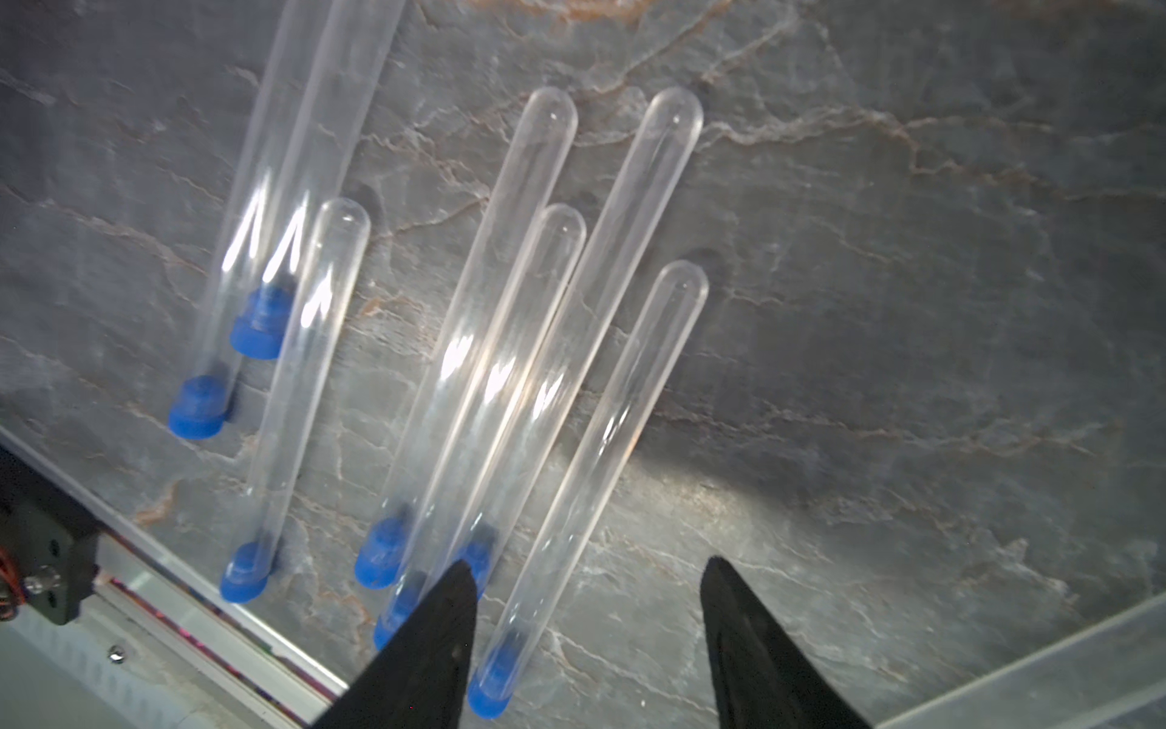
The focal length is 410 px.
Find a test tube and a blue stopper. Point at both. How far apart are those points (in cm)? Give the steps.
Test tube: at (334, 254), depth ~ 13.2 cm
Blue stopper: at (200, 403), depth ~ 14.8 cm
Offset across the image ~ 7.5 cm
Depth offset = 14.8 - 13.2 = 1.6 cm
Distance = sqrt(offset across the image**2 + depth offset**2) = sqrt(7.5**2 + 1.6**2) = 7.7 cm
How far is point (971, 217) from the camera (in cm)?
9.3
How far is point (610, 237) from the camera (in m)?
0.11
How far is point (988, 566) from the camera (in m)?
0.11
